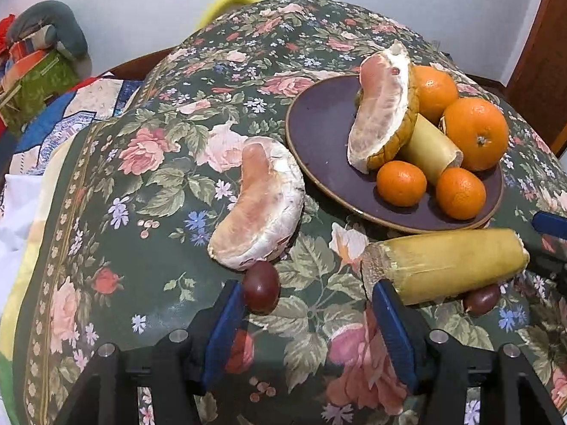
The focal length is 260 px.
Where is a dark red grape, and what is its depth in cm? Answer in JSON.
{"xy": [260, 280], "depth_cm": 12.7}
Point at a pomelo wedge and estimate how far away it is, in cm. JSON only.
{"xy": [258, 228], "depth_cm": 14.0}
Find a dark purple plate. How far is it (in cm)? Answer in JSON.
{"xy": [320, 118], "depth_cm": 21.5}
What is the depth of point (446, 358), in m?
0.062
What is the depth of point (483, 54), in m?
1.426
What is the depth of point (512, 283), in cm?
14.3
